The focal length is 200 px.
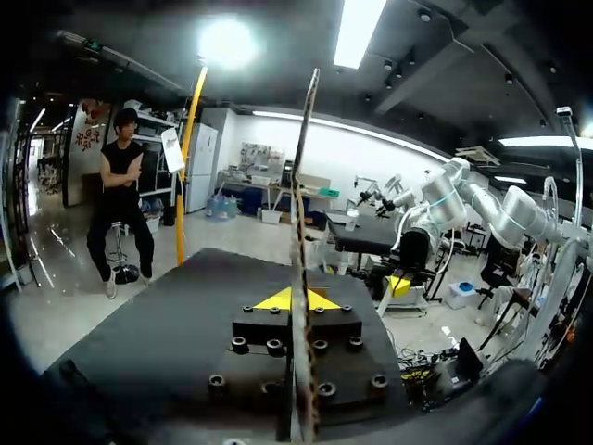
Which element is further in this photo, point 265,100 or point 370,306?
point 265,100

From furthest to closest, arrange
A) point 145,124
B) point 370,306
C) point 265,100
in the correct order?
point 265,100 → point 145,124 → point 370,306

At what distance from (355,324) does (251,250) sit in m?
2.693

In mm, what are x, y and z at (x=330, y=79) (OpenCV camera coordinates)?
(653, -2820, 3225)

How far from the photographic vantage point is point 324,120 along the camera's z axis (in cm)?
426.2

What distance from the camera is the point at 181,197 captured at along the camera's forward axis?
36.79 inches

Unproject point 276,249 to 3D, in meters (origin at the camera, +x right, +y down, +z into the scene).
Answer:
(-0.319, 0.472, 2.847)

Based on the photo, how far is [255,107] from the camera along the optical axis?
4.270 metres

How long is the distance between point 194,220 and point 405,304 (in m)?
3.614

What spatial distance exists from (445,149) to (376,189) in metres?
4.135

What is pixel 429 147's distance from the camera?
165.23 inches

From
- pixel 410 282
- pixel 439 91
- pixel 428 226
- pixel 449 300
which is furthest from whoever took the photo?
pixel 439 91

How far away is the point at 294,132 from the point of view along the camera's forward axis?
465.3cm

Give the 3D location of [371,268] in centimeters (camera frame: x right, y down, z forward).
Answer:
(84.3, 58.5, 210.4)

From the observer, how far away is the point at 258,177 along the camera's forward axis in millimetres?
4457

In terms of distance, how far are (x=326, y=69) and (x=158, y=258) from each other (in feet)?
13.237

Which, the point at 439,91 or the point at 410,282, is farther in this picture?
the point at 439,91

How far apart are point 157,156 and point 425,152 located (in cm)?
617.1

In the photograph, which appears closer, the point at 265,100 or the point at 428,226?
the point at 428,226

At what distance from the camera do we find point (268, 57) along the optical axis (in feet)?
8.474

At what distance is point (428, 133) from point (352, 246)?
4865 mm

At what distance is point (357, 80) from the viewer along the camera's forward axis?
305.5cm

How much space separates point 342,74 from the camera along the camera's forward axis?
9.683 ft
